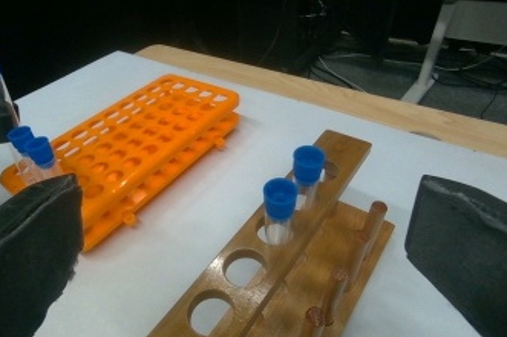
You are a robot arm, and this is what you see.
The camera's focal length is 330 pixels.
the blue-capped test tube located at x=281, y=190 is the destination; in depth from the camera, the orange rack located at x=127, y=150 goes closer
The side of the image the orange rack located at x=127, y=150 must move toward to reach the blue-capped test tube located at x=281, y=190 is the right.
